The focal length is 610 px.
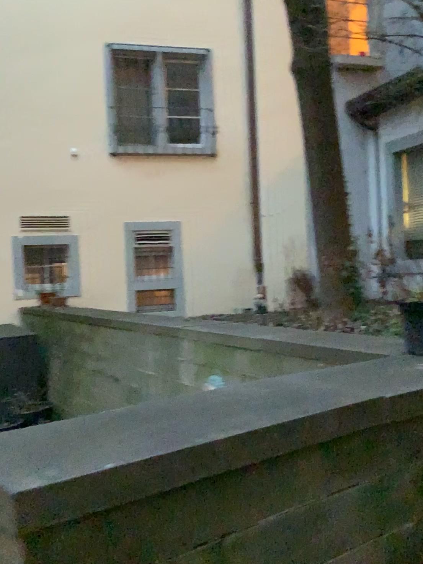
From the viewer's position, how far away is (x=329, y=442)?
5.44 ft

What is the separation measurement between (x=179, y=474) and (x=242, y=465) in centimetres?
19

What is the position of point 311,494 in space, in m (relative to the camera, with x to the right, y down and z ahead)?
(0.26, 0.56, 1.61)

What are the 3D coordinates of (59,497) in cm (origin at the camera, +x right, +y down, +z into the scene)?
(-29, 41, 117)

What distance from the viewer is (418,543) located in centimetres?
190

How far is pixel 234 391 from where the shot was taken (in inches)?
73.6

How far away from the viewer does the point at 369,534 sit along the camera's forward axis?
5.73 ft

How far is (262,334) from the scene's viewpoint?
352cm

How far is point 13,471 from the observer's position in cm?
115

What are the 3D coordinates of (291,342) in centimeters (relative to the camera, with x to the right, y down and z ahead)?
(42, 32, 322)

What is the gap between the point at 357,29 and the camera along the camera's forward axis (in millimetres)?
4481

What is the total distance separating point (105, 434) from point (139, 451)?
0.19m

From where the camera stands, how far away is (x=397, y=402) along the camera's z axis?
1840mm

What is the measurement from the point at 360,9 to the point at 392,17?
25cm

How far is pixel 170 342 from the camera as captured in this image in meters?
4.33
